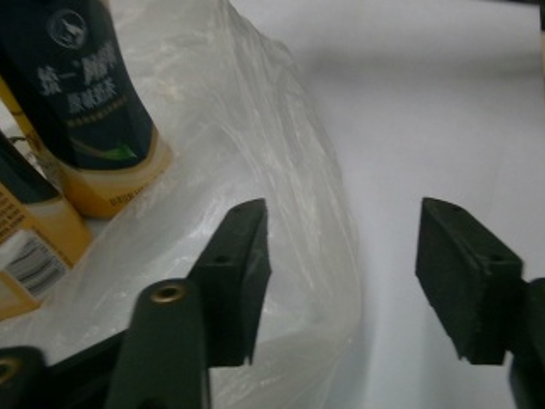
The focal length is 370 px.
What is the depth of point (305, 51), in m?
0.335
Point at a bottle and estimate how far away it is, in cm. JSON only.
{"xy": [41, 46], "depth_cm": 13.2}
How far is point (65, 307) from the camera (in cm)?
15.8
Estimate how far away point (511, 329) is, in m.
0.073
